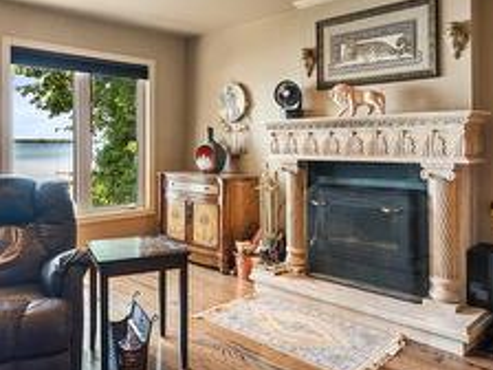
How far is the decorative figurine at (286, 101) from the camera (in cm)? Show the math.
Endpoints: (288, 79), (288, 118)
Real size ≈ 35.0 cm
Size in pixels = 118 - 79 = 39 px
Focal length ≈ 460 px
Distance = focal length · real size / size in pixels = 460 · 35.0 / 39 = 412.8 cm
